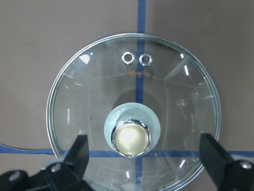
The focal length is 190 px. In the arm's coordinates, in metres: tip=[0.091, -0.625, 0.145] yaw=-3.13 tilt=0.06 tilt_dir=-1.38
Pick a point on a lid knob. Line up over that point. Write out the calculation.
Lid knob: at (131, 136)
Spot straight below the gripper: (142, 126)
Gap right in the image ~ -0.011 m
Gap up in the image ~ -0.011 m
Image right, in the arm's axes = (cos(yaw), sin(yaw)) = (cos(-3.13), sin(-3.13)) = (-1.000, -0.012)
Image up, in the arm's axes = (-sin(yaw), cos(yaw)) = (0.012, -1.000)
Move = gap right * image right + gap up * image up = -0.011 * (-1.000, -0.012) + (-0.011) * (0.012, -1.000) = (0.011, 0.011) m
Goal = tip + move = (0.091, -0.625) + (0.011, 0.011) = (0.102, -0.614) m
Distance to move = sqrt(0.011**2 + 0.011**2) = 0.016 m
Already lined up (within 0.02 m)? 0.016 < 0.02, so yes
